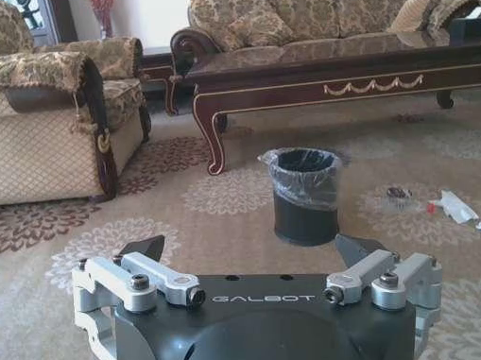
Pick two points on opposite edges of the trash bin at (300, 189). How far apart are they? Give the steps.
Real size: about 33.9 cm
Edges: (300, 148), (300, 245)
Size in pixels = 245 - 148 = 97 px
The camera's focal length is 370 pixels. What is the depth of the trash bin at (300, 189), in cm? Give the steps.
Depth = focal length * real size / size in pixels = 370 * 33.9 / 97 = 129.3 cm
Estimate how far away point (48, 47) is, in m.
2.247
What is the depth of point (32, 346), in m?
0.952
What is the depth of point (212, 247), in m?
1.285
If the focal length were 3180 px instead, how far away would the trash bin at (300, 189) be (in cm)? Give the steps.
Depth = focal length * real size / size in pixels = 3180 * 33.9 / 97 = 1111.4 cm
